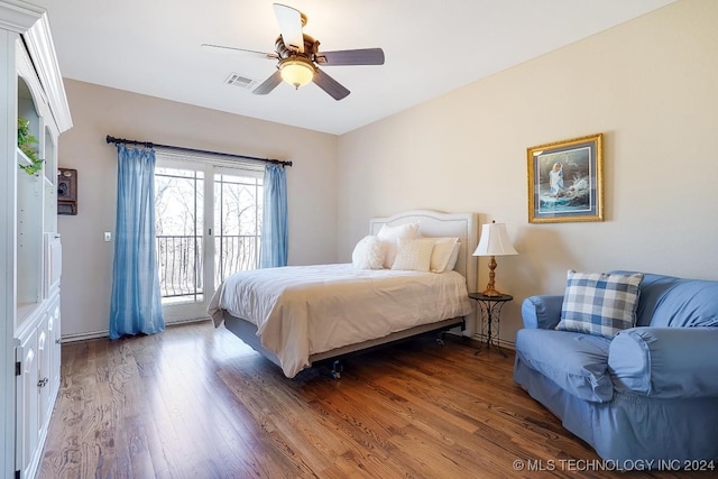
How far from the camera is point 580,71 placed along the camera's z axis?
2895 mm

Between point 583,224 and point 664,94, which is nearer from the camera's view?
point 664,94

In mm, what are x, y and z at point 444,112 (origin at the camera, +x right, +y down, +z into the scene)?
(1028, -1519, 4012)

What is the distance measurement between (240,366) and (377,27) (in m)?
3.07

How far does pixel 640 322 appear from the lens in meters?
2.19

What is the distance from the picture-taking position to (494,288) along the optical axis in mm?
3322

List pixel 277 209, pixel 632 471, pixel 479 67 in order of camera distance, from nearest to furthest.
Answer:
pixel 632 471, pixel 479 67, pixel 277 209

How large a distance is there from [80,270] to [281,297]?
2.77 metres

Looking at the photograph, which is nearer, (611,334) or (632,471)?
(632,471)

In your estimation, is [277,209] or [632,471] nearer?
[632,471]

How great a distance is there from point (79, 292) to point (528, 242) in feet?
15.7

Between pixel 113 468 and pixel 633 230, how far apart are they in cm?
370

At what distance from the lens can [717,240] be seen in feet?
7.41

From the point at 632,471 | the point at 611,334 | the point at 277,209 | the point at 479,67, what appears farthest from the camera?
the point at 277,209

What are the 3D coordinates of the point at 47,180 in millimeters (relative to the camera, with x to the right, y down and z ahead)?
(-2077, -397, 2234)

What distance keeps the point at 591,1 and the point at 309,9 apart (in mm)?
2034

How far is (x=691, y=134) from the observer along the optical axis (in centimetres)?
237

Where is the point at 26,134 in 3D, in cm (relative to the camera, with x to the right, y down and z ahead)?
(-161, -51, 162)

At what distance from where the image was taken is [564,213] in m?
3.02

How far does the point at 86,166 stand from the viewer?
3689 mm

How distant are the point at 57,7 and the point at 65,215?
2.07 metres

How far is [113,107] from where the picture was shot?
383 cm

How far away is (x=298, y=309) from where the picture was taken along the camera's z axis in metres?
2.43
